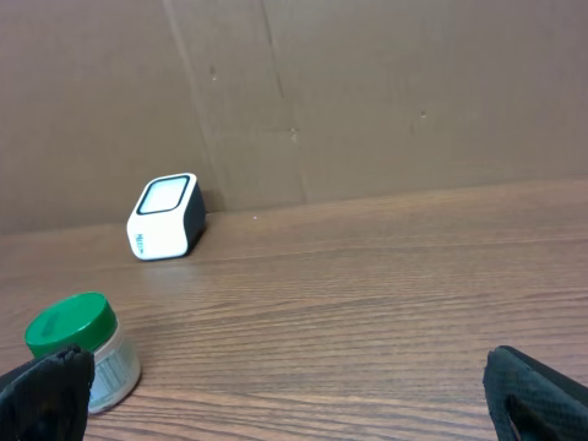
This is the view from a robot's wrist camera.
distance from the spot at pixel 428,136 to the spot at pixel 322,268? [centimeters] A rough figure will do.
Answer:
26 centimeters
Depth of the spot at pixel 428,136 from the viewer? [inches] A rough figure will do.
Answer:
22 inches
